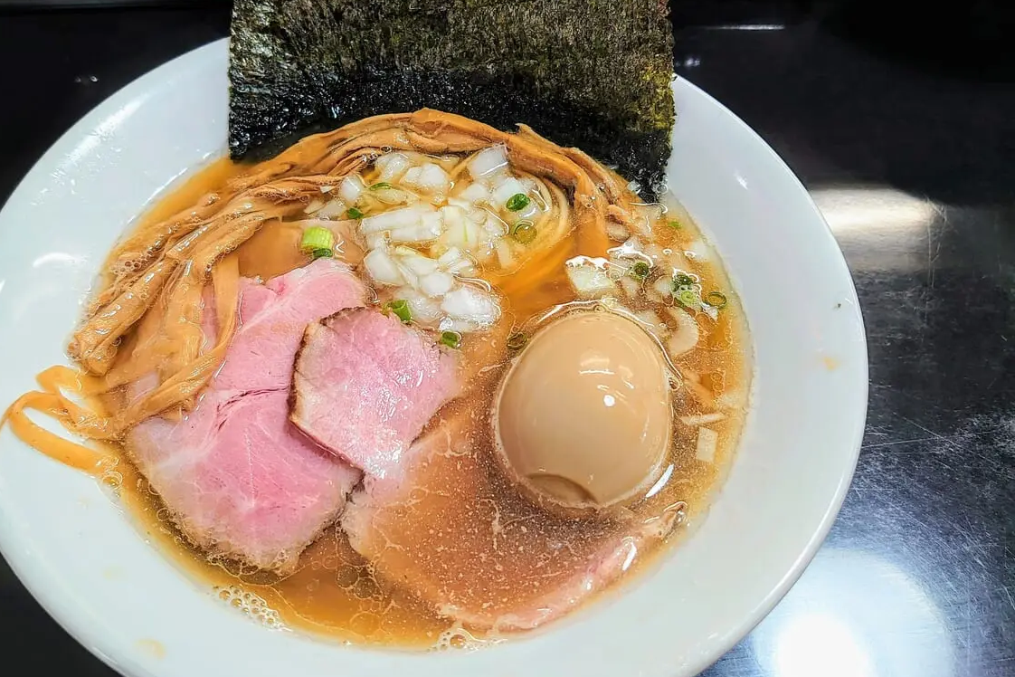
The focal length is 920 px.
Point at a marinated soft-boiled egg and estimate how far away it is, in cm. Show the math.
Location: (584, 413)
Endpoints: (561, 505), (610, 313)
Span in the image = √((610 − 561)² + (505 − 313)²) = 198 px
True span ≈ 5.3 cm
Depth = focal length × true span ÷ span in the image = 920 × 5.3 ÷ 198 = 24.6 cm
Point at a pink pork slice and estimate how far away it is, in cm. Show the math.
Location: (484, 537)
Endpoints: (352, 497), (621, 576)
Span in the image = √((621 − 352)² + (576 − 497)²) = 280 px
True span ≈ 7.5 cm
Depth = focal length × true span ÷ span in the image = 920 × 7.5 ÷ 280 = 24.6 cm
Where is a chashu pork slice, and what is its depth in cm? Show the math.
Location: (254, 431)
Endpoints: (222, 554), (296, 269)
Span in the image = √((296 − 222)² + (554 − 269)²) = 294 px
True span ≈ 8.0 cm
Depth = focal length × true span ÷ span in the image = 920 × 8.0 ÷ 294 = 25.0 cm
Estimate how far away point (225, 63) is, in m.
0.309
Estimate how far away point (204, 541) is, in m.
0.245
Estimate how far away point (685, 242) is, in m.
0.291
